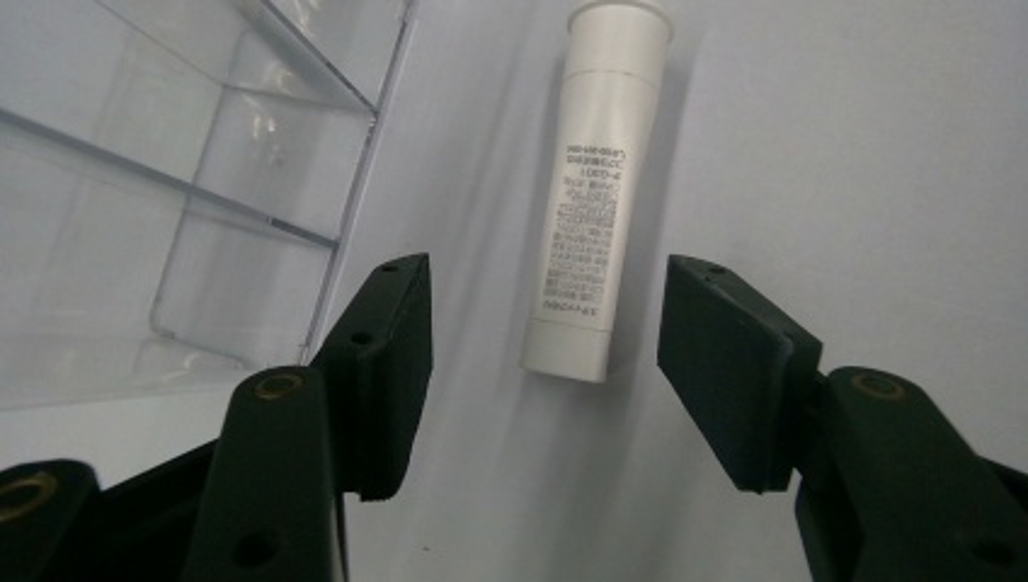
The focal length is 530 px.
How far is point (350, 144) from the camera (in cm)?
15.9
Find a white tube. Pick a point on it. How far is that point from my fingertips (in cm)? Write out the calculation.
Where the fingertips would meet: pixel (561, 300), depth: about 11.2 cm
White tube: pixel (621, 30), depth: about 12.1 cm
Forward = object depth - fingertip depth = 12.1 - 11.2 = 0.9 cm
Right of the fingertips: about 1.5 cm
Down from the fingertips: about -6.2 cm
Total distance = sqrt(forward^2 + right^2 + down^2) = sqrt(0.9^2 + 1.5^2 + (-6.2)^2) = 6.4 cm
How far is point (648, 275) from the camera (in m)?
0.14
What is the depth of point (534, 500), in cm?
13.7
